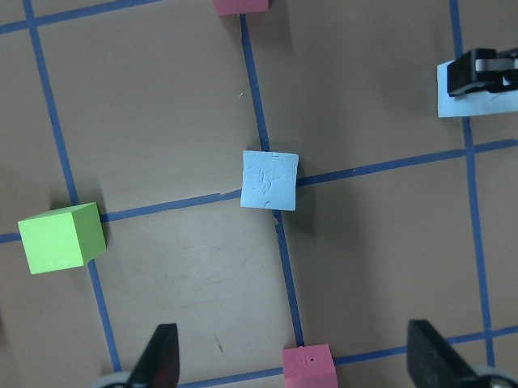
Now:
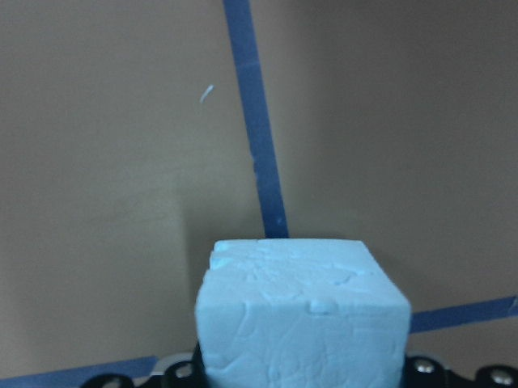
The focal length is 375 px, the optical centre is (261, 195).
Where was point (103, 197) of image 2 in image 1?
[200, 135]
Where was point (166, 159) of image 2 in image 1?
[224, 120]
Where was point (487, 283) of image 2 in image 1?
[347, 169]
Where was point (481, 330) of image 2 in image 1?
[347, 188]
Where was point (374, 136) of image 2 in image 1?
[301, 111]
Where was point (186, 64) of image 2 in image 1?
[232, 86]
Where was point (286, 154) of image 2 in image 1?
[269, 118]
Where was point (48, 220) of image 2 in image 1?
[179, 144]
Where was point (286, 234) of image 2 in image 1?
[269, 150]
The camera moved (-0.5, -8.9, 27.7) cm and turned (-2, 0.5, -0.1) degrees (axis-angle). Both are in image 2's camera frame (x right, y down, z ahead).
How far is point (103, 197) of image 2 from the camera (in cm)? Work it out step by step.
Match in image 1: (200, 135)
Lens distortion: small
Without the rotation = (200, 135) rotated by (2, -0.5, 0.1) degrees = (196, 121)
Parallax in x = 196 − 103 = 93 px
Pixels from centre = 196 − 261 = -65 px
Depth = (focal length × move right − pixels from centre × move ahead) ÷ parallax = (375 × (-0.5) − (-65) × 27.7) ÷ 93 = (-187.5 − (-1800.5)) ÷ 93 = 1613 ÷ 93 = 17.3 cm
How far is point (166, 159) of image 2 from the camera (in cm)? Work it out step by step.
Match in image 1: (224, 120)
Lens distortion: small
Without the rotation = (224, 120) rotated by (2, -0.5, 0.1) degrees = (221, 106)
Parallax in x = 221 − 166 = 55 px
Pixels from centre = 221 − 261 = -40 px
Depth = (focal length × move right − pixels from centre × move ahead) ÷ parallax = (375 × (-0.5) − (-40) × 27.7) ÷ 55 = (-187.5 − (-1108)) ÷ 55 = 920.5 ÷ 55 = 16.7 cm
